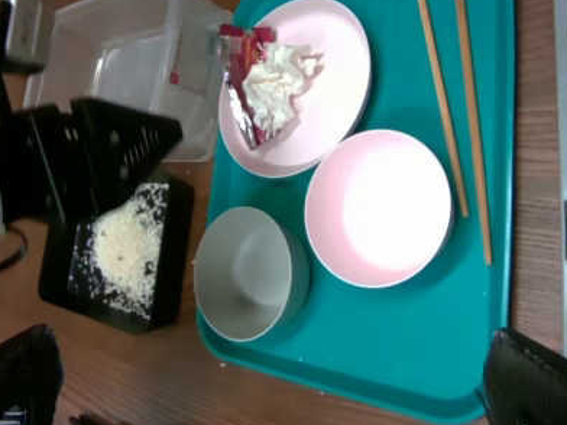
- The bowl located at (379, 194) closer than 7 in to the fingertips? Answer yes or no.
= No
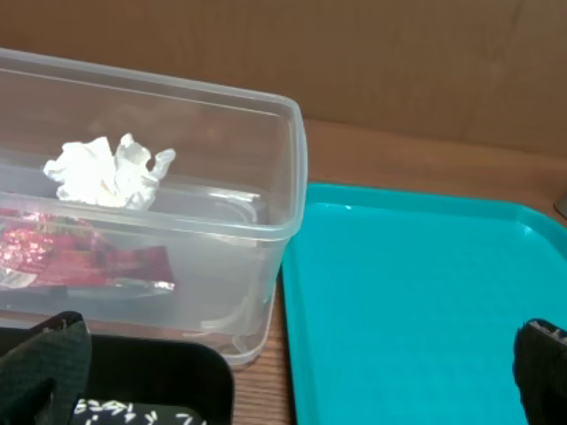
- The white tissue wad located at (109, 180) closer than 6 in to the fingertips? Answer yes or no.
= No
